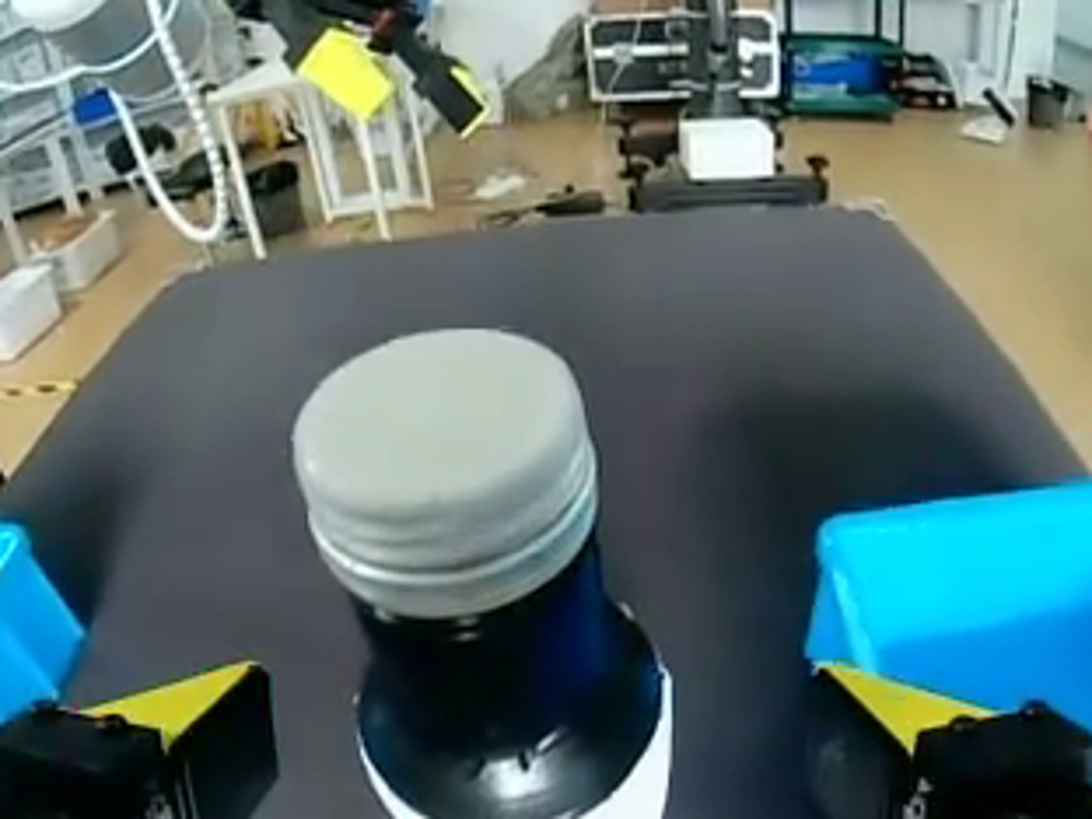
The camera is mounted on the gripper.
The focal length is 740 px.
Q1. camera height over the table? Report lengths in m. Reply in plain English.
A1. The camera is at 0.249 metres.

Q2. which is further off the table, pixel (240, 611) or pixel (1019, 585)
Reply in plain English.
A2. Pixel (1019, 585) is higher.

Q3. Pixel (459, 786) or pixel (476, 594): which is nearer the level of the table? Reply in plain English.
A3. Pixel (459, 786) is lower.

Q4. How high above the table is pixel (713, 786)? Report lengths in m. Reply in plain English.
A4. It's 0.000 metres up.

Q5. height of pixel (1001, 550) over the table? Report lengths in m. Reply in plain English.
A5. It's 0.051 metres up.

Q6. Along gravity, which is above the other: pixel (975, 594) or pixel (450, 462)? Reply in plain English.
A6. Pixel (450, 462) is higher.

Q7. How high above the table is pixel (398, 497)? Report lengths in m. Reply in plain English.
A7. Its height is 0.193 metres.

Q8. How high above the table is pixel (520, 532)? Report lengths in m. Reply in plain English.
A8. It's 0.186 metres up.

